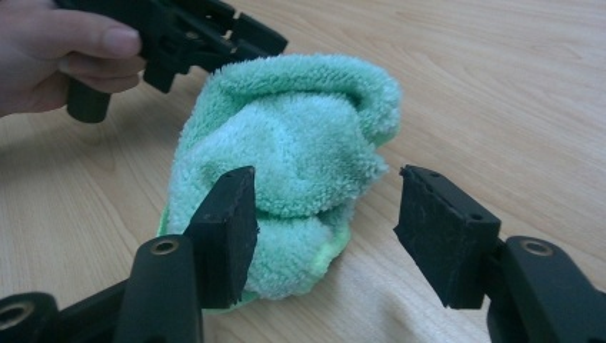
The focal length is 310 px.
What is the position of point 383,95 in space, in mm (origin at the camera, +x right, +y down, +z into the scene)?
(34, -32, 129)

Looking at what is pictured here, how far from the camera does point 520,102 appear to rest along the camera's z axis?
19.6cm

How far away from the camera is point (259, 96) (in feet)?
0.507

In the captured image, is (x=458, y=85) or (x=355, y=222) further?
(x=458, y=85)

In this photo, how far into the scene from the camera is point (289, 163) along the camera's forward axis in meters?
0.137

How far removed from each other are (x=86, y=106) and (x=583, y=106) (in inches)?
12.46

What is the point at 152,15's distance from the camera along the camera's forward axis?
15.8 centimetres

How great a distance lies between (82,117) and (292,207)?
0.589 ft

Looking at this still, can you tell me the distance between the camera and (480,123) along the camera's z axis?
189 millimetres

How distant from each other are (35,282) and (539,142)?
0.944ft

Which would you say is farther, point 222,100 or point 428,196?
point 222,100

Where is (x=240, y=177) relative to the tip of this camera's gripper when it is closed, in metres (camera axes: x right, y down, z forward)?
(-0.027, -0.007, -0.021)

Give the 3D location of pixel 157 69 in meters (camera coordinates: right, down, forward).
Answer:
(-0.089, -0.064, 0.192)

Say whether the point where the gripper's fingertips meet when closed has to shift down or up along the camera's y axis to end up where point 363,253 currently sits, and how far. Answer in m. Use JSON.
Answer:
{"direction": "down", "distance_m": 0.030}

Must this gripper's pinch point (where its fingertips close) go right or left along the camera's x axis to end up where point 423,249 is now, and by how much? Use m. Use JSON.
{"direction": "right", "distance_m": 0.026}

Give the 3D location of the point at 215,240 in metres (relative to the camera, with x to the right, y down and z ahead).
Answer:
(-0.020, 0.016, 0.070)

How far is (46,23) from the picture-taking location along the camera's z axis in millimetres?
158

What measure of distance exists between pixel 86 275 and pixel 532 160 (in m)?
0.246

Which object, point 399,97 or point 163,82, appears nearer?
point 399,97

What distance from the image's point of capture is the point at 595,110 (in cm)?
18.2

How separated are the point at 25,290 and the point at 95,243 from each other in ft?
0.125

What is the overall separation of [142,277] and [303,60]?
0.117m

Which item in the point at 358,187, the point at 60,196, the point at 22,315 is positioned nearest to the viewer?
the point at 22,315

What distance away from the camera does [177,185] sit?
0.389 feet

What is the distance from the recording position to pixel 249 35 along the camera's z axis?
22.4 cm

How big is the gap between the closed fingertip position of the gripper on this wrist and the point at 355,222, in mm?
53

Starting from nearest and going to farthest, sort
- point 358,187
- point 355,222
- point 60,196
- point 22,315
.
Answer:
point 22,315
point 358,187
point 355,222
point 60,196
